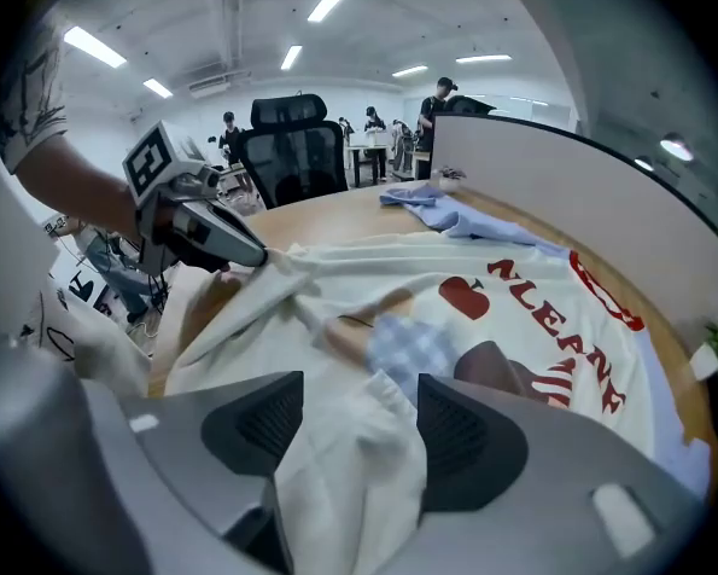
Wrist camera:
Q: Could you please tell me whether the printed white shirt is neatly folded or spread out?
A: Spread out, somewhat rumpled
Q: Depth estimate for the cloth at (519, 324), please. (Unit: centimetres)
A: 14 cm
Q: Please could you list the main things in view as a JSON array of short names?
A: ["white printed shirt", "light blue fabric", "wooden table", "hand-held gripper with a black-and-white marker", "gripper jaws", "black mesh office chair", "partition", "people", "ceiling lights", "potted plant"]
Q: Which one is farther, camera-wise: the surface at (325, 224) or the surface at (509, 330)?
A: the surface at (325, 224)
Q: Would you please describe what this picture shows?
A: A fisheye view from a gripper shows a white garment with red lettering and a printed picture lying on a wooden table, while another hand-held gripper pinches the fabric on the left and people stand in a bright room behind.
